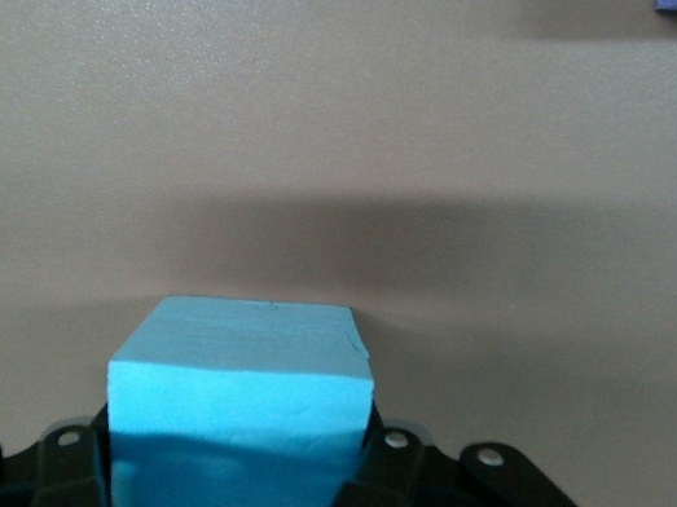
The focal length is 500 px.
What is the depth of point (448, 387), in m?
0.176
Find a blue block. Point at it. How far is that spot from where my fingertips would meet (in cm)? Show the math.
Where the fingertips would meet: pixel (249, 391), depth ≈ 16.4 cm
Blue block: pixel (241, 400), depth ≈ 11.5 cm
Forward = object depth - fingertip depth = 11.5 - 16.4 = -4.9 cm
Right of the fingertips ≈ 0.1 cm
Down from the fingertips ≈ -1.6 cm
Distance = sqrt(forward^2 + right^2 + down^2) = sqrt((-4.9)^2 + 0.1^2 + (-1.6)^2) = 5.2 cm
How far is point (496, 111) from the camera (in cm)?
16.0
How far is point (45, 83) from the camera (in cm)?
16.4
